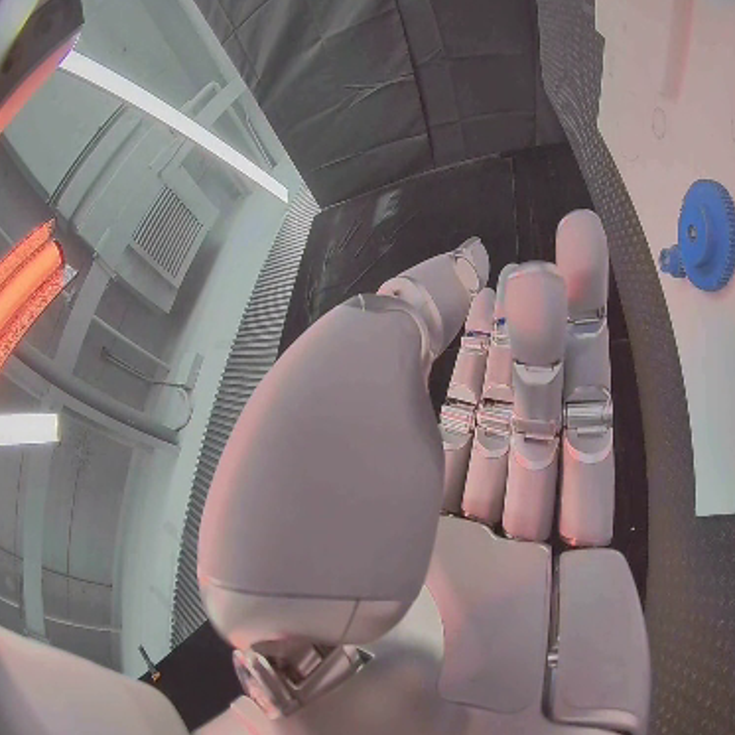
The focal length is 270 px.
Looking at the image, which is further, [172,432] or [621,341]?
[172,432]

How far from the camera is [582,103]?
0.236m

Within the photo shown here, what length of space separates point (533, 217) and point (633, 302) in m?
0.707

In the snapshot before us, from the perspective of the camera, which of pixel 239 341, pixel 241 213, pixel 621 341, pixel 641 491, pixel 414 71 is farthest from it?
pixel 241 213

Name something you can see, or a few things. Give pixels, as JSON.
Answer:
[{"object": "gear", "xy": [712, 233]}]

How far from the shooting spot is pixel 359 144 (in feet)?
3.372

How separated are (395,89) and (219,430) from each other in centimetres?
145.5

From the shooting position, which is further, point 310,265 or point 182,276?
point 182,276

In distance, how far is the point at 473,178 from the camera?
918 millimetres

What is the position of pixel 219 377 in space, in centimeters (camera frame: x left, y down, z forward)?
(82.4, 4.6, 138.1)

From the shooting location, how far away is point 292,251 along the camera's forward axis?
1.381m

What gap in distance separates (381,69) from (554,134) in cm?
72.9

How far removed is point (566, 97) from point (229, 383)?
5.074ft

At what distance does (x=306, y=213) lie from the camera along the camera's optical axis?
144.4 cm

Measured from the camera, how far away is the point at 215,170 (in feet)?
5.742

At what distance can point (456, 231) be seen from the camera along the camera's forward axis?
2.873 feet

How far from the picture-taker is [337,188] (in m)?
1.230

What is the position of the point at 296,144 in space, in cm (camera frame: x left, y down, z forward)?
(35.5, -81.4, 106.2)
